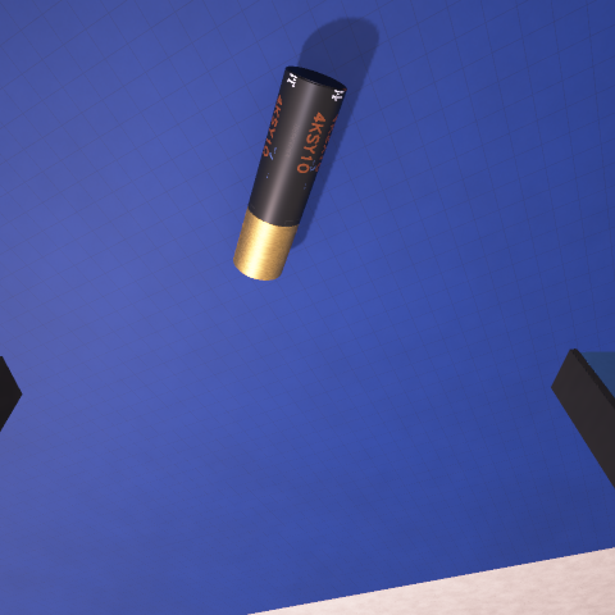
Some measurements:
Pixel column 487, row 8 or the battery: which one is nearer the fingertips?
Go with the battery.
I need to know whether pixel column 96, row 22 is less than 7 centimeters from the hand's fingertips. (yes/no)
No.
